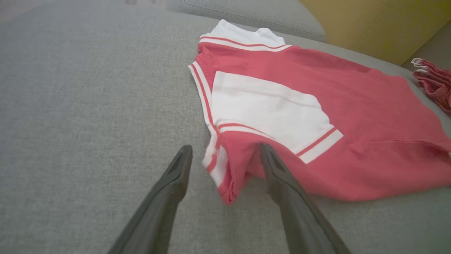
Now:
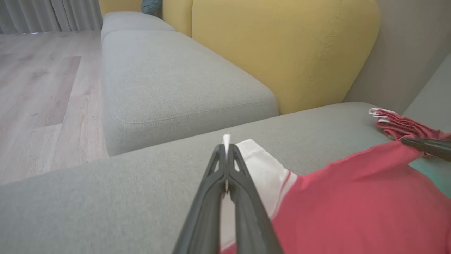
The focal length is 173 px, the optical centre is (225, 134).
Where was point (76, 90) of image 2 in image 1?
out of view
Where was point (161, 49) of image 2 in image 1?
out of view
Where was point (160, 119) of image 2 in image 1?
[214, 9]
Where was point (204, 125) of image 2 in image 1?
hidden
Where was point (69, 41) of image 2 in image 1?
out of view
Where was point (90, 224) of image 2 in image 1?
[152, 20]
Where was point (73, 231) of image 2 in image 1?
[140, 19]
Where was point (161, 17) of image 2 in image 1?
out of view
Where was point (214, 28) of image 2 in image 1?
out of view
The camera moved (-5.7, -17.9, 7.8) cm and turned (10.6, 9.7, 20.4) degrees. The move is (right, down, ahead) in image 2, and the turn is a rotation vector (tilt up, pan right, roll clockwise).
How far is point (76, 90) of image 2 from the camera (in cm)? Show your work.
In image 1: out of view, so can't triangulate
Estimated depth ~ 114.7 cm
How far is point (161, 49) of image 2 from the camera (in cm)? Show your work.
In image 1: out of view, so can't triangulate
Estimated depth ~ 79.2 cm
